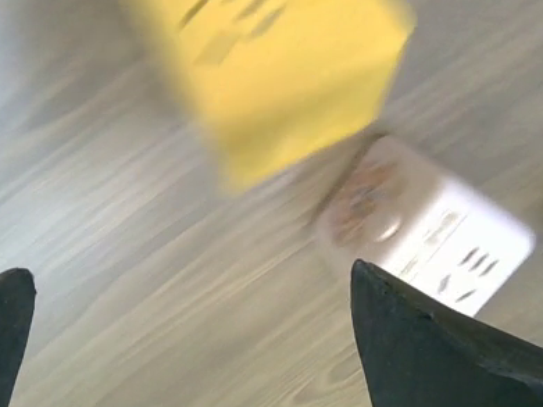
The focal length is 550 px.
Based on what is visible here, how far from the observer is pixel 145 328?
0.869ft

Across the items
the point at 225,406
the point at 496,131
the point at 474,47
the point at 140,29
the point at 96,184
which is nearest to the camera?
the point at 140,29

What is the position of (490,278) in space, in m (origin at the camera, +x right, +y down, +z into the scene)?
(0.091, 0.031, 0.240)

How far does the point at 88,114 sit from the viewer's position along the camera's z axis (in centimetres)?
21.1

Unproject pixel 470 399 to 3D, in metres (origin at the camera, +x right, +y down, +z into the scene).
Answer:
(0.029, 0.029, 0.084)

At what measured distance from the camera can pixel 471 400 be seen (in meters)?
0.083

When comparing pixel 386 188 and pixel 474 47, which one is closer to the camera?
pixel 386 188

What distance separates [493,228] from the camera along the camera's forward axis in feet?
0.744

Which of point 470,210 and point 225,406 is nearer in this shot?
point 470,210

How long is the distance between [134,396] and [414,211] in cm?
17.4

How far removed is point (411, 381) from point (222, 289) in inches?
6.69

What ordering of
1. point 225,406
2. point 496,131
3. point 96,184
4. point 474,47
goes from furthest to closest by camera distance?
point 225,406 → point 496,131 → point 474,47 → point 96,184

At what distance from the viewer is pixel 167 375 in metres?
0.282

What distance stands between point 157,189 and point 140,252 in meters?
0.032

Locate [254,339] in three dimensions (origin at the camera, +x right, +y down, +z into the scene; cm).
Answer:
(-0.9, 7.2, 28.9)

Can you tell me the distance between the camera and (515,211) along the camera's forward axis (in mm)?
303

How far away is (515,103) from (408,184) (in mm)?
93

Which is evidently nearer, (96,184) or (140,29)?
(140,29)

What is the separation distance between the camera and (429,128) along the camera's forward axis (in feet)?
0.867

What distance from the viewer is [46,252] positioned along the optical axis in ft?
0.758

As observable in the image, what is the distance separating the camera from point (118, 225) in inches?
9.30

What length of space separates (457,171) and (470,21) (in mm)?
71

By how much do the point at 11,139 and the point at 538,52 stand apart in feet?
0.769
